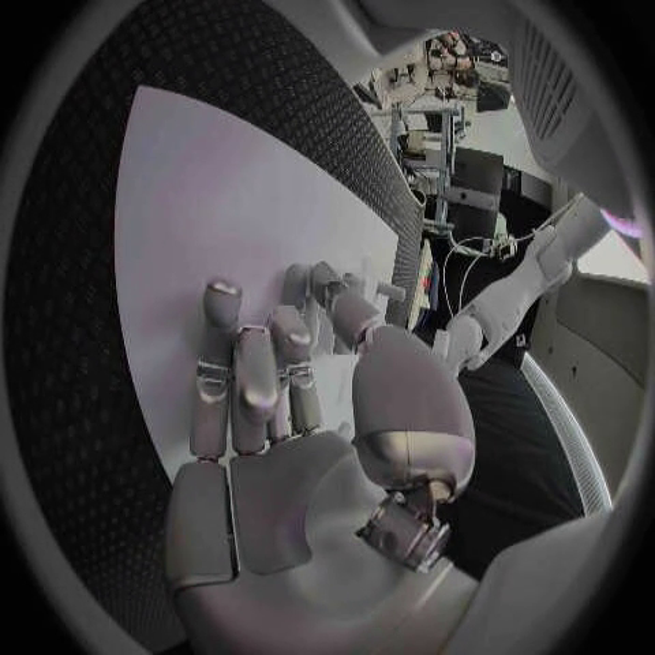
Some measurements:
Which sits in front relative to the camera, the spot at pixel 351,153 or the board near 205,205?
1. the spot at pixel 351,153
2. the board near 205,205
2
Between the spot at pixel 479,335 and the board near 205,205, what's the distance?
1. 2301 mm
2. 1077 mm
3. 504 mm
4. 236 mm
3
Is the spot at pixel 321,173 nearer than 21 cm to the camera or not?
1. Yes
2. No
1
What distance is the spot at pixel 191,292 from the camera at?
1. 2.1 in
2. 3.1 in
2
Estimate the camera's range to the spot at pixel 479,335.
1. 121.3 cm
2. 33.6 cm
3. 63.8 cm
2
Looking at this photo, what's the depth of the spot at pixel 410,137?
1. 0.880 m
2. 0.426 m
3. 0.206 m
1
